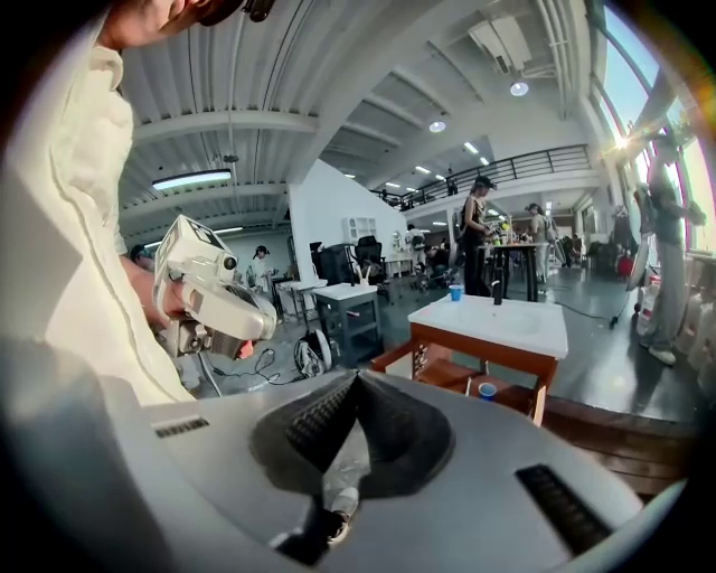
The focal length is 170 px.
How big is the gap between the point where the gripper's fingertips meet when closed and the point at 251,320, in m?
0.09

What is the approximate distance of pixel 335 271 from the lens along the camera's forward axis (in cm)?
293.9

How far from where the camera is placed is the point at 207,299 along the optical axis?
12.1 centimetres

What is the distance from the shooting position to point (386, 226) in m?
5.03

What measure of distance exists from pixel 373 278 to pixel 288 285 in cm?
150.7

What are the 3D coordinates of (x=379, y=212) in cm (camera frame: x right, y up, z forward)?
(60.3, 228.8, 487.0)

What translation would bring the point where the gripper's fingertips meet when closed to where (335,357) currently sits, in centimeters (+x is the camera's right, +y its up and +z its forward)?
(-26.7, -72.3, 165.4)

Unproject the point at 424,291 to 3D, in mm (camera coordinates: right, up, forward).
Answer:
(1219, -86, 3065)

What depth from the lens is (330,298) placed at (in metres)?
1.45

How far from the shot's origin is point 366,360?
1.58 m

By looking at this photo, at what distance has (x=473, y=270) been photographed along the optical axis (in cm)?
181.7

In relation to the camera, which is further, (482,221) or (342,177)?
(342,177)

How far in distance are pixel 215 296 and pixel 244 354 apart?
0.08 m

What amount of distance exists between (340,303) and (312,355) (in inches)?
22.87

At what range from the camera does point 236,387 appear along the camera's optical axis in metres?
1.33

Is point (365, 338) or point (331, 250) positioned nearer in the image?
point (365, 338)

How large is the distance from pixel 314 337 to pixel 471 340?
54.01 inches

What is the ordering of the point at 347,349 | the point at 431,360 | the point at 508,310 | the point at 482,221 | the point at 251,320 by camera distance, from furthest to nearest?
the point at 482,221 → the point at 347,349 → the point at 431,360 → the point at 508,310 → the point at 251,320

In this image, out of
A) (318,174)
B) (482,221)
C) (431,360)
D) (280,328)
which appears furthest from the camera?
(318,174)

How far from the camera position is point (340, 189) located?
4.00m

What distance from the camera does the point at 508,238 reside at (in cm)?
150.4

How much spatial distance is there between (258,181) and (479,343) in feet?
12.97

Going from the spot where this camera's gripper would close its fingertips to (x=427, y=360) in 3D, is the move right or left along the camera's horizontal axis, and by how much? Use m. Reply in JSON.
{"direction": "right", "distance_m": 0.376}

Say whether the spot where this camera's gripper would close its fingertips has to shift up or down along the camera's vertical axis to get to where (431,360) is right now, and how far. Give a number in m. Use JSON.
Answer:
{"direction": "down", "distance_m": 0.364}

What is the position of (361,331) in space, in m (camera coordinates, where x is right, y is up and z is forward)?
(0.017, -0.408, 1.500)

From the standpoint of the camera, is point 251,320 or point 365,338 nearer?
point 251,320

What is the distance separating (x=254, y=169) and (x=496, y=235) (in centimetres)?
369.7
